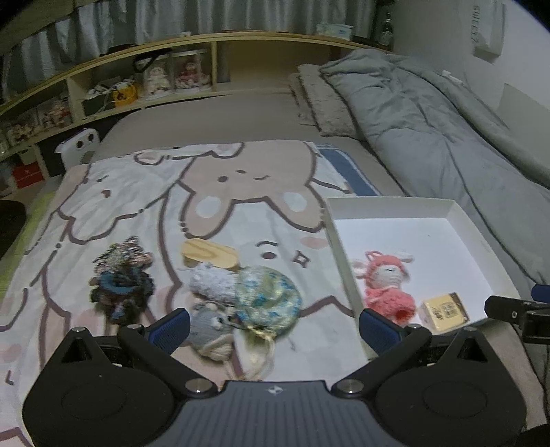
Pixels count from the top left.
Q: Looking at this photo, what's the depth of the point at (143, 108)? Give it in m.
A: The point at (143, 108) sits about 0.913 m away.
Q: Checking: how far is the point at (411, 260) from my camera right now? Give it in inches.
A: 13.7 in, roughly.
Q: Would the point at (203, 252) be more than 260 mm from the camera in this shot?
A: Yes
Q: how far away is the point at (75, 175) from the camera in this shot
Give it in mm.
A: 515 mm from the camera.
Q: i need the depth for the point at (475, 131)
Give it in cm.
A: Depth: 57.5 cm.
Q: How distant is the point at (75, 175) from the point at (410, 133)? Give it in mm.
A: I get 929 mm.
